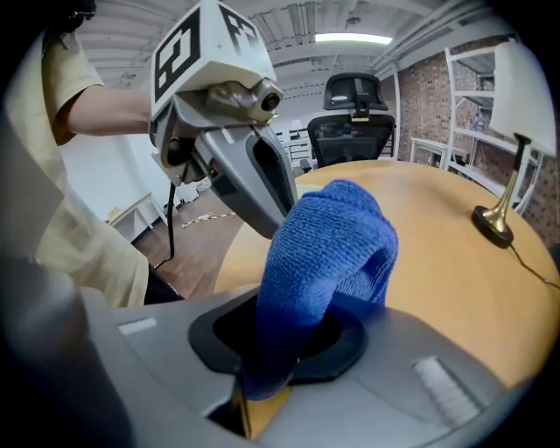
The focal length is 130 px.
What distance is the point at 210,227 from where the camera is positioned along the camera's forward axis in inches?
73.06

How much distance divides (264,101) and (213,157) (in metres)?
0.069

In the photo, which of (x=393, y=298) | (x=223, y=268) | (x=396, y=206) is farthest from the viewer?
(x=396, y=206)

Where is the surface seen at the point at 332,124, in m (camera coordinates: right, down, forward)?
(0.258, -0.479, 0.560)

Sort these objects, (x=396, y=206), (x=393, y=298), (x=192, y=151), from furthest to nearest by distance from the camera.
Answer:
1. (x=396, y=206)
2. (x=393, y=298)
3. (x=192, y=151)

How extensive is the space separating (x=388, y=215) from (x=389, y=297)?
171mm

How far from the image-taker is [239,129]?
86 mm

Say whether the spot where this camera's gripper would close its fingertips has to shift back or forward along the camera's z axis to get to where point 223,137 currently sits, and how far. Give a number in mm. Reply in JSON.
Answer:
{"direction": "back", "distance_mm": 33}

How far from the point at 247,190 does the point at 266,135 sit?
0.242 ft

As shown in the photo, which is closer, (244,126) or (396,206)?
(244,126)

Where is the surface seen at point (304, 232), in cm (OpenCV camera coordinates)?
(1.2, 0.7, 6.8)

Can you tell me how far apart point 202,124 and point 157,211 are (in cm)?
277.3

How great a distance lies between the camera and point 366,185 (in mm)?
342

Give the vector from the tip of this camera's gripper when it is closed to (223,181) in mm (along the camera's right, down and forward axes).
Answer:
(-32, -78, -24)

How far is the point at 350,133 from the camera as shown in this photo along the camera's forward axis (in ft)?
1.938

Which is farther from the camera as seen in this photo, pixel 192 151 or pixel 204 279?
pixel 204 279

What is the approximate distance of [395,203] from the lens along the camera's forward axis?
0.247 m

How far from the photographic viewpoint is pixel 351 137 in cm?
61.8

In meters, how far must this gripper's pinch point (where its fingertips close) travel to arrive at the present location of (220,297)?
0.047

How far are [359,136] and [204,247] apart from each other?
72.76 inches

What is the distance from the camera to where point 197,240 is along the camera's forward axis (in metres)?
1.642

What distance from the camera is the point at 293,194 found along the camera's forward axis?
0.441ft

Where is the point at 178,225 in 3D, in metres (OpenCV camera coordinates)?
(-1.968, 0.120, 2.144)

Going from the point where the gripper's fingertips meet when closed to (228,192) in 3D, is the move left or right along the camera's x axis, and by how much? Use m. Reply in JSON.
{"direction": "left", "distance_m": 0.030}

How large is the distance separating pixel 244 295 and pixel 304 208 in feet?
0.233

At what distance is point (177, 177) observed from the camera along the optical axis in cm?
11.1

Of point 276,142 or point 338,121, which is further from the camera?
point 338,121
